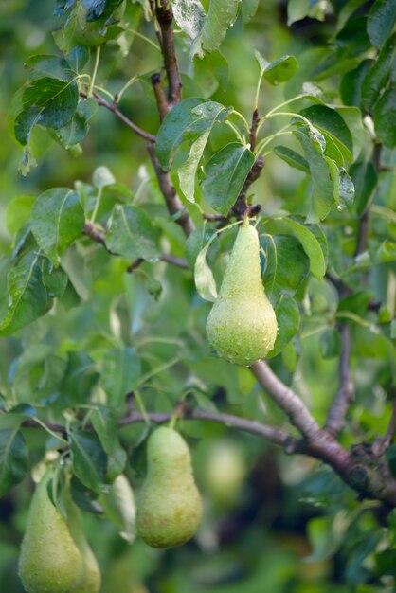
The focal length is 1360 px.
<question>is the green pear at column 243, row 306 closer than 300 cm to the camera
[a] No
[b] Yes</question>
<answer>b</answer>
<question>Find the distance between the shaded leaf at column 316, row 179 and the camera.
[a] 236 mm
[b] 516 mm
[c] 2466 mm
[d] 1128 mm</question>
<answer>d</answer>
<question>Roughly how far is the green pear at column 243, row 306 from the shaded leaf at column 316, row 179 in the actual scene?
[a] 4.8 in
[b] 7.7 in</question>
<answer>a</answer>
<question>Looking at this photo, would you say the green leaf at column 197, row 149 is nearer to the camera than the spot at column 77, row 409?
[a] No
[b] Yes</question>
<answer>b</answer>
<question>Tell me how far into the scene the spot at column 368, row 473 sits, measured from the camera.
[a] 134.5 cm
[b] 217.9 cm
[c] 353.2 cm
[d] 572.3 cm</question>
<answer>a</answer>
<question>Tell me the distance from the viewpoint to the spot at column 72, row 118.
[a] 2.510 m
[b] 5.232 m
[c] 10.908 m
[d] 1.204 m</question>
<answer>d</answer>
